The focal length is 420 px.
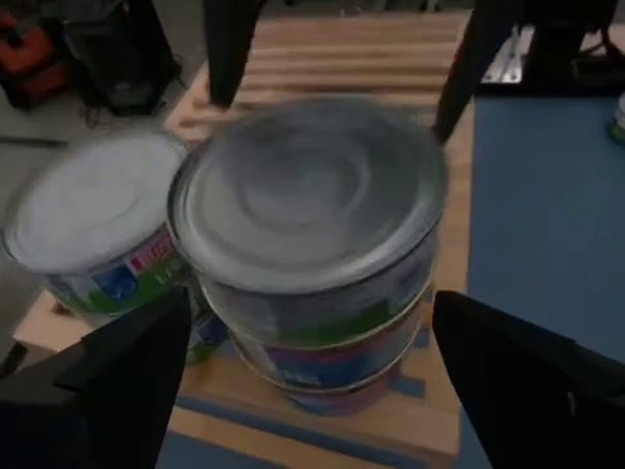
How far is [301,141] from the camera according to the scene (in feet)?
0.434

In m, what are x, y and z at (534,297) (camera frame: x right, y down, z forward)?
(0.203, 0.058, 0.403)

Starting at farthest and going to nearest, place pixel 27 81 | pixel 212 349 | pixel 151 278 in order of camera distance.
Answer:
pixel 27 81 > pixel 212 349 > pixel 151 278

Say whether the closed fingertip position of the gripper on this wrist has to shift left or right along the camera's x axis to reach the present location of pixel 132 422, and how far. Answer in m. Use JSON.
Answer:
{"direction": "left", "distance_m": 0.033}

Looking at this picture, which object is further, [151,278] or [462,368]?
[151,278]

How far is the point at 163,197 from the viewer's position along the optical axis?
158 millimetres

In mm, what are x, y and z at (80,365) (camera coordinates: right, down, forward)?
(-37, 21, 63)

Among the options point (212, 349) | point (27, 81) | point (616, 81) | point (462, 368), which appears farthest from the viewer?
point (27, 81)

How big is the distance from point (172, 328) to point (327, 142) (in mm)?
73

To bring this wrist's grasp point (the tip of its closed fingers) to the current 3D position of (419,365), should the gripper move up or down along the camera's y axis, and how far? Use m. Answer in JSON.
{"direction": "down", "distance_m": 0.041}

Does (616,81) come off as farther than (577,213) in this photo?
Yes

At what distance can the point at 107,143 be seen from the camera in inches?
7.27

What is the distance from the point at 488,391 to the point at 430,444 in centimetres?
10.8

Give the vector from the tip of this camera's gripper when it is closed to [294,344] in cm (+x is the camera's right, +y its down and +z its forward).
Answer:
(-0.6, 1.1, 1.1)

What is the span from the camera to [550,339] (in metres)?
0.081

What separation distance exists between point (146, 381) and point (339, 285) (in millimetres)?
47

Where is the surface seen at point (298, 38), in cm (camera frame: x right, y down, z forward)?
(-1.5, -19.8, 42.6)

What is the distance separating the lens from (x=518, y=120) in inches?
21.98

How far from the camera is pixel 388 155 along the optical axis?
0.125 meters

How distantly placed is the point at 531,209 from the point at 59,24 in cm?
250.5

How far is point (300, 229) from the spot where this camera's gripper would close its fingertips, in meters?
0.022

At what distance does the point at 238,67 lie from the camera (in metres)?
0.152

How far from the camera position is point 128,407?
70 millimetres

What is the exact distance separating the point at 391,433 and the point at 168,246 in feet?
0.406

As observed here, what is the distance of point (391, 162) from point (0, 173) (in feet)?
8.482

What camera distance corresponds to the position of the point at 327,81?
0.367 meters

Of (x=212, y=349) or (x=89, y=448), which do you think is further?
(x=212, y=349)
